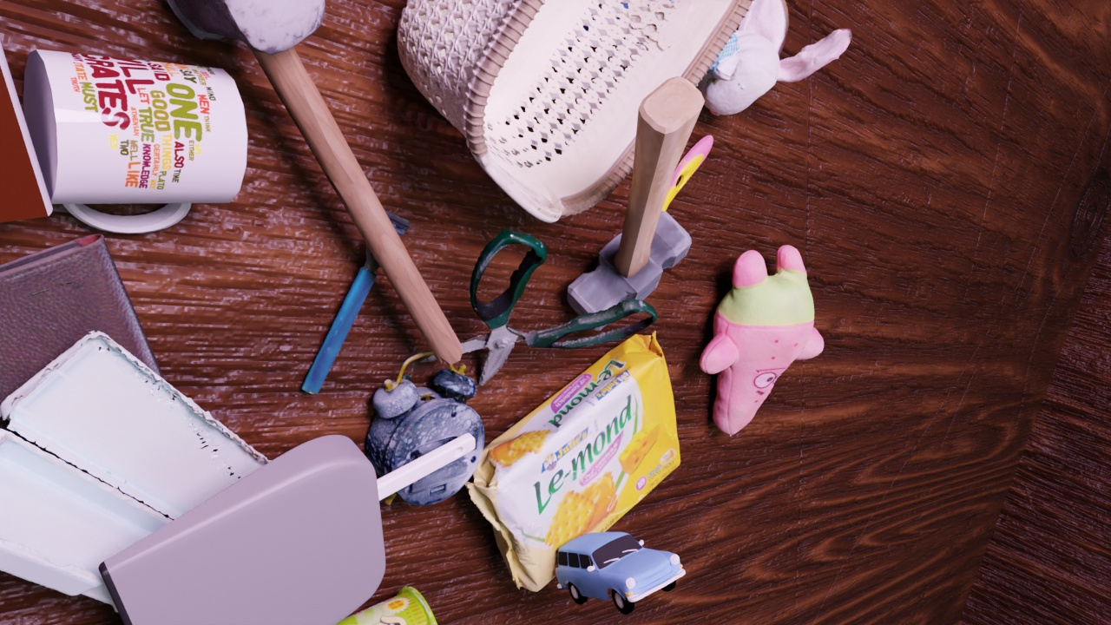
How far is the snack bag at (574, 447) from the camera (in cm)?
77.1
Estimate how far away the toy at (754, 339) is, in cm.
90.8
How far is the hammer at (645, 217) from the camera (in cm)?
60.1
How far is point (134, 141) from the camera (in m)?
0.396
